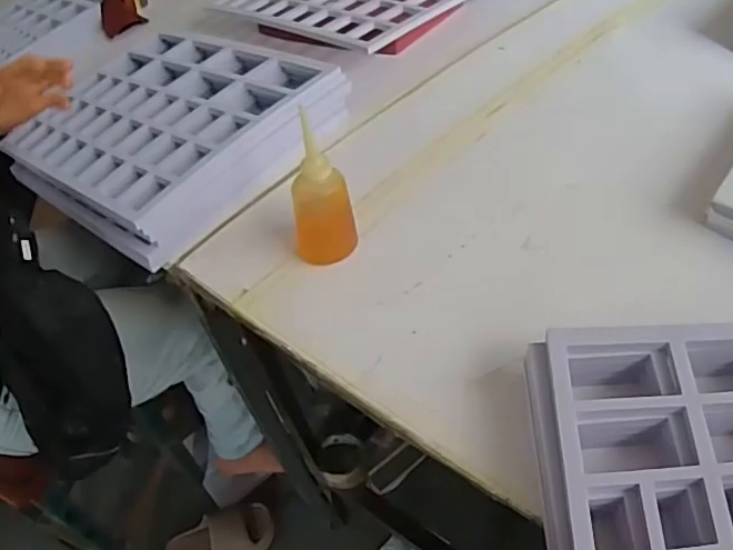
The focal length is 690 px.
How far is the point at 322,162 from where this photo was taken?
0.667 meters

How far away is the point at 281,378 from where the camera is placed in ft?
3.220

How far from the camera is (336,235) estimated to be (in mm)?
710

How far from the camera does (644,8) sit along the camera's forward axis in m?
1.088

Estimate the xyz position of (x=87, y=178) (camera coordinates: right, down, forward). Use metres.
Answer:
(-0.356, -0.126, 0.807)

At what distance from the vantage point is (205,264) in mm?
748

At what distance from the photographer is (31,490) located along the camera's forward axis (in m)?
0.882

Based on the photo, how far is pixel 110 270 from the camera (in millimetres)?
1097

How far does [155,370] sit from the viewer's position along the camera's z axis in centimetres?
90.8

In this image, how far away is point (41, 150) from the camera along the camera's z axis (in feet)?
2.888

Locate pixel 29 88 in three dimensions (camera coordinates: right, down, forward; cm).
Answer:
(-38.3, -21.0, 67.4)
